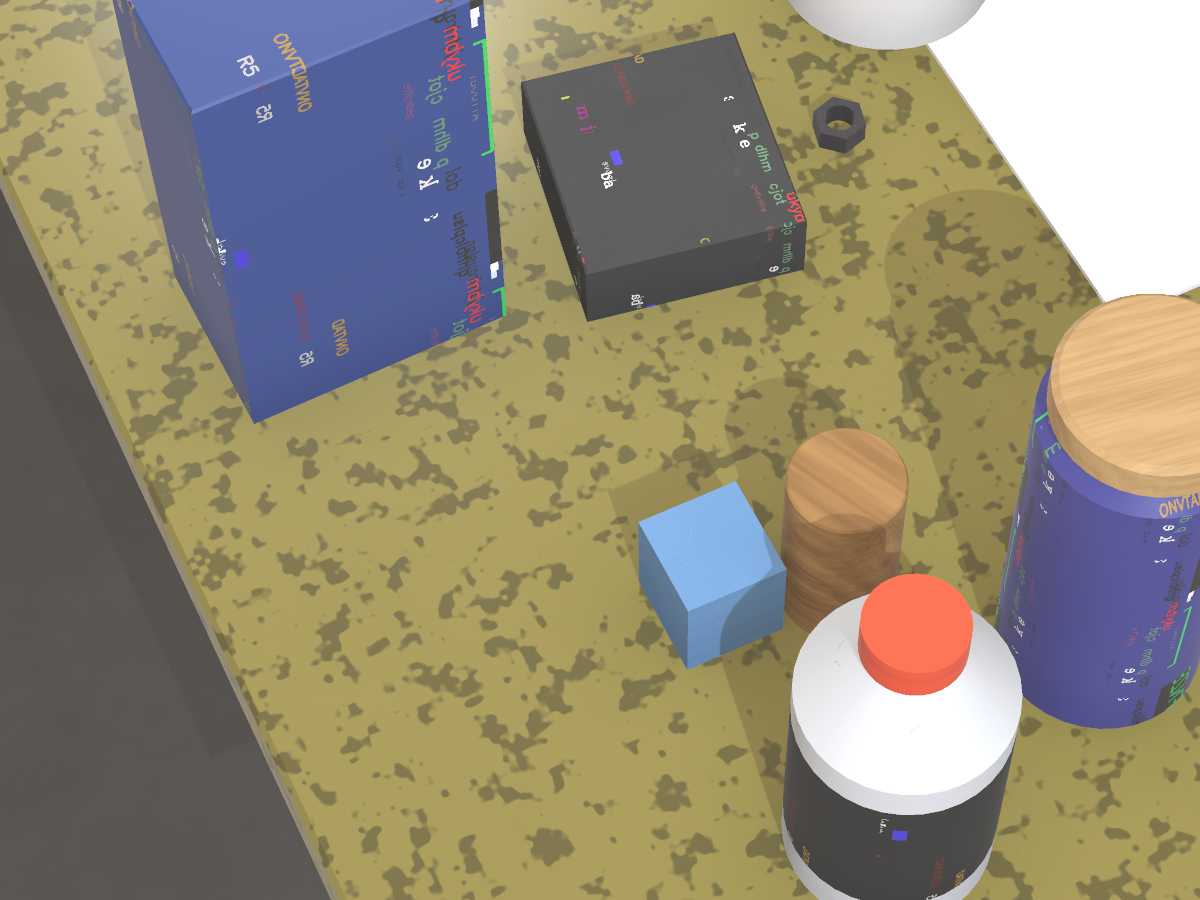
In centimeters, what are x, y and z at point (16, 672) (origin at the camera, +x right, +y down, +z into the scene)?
(-36.6, 14.0, 202.9)

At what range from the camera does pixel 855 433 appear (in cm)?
96.1

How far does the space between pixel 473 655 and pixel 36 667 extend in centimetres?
108.0

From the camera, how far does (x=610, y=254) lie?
3.420 feet

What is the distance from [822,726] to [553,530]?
169 mm

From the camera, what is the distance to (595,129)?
106.8 centimetres

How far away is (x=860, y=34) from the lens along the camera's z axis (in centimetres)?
111.3

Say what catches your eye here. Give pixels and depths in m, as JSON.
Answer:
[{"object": "block", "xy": [711, 575], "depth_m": 0.971}, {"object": "bottle", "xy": [898, 745], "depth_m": 0.870}]

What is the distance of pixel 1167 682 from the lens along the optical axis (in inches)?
37.83

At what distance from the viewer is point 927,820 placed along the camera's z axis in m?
0.89

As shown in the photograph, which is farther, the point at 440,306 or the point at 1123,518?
the point at 440,306

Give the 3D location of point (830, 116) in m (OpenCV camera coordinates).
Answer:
(0.079, -0.114, 1.102)

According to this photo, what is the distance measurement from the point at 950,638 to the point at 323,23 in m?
0.25

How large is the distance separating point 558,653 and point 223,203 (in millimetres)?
176

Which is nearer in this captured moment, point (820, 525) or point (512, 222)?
point (820, 525)

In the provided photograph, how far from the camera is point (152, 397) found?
1.05 metres

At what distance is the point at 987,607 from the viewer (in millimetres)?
1006

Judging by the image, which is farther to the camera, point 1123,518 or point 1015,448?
point 1015,448
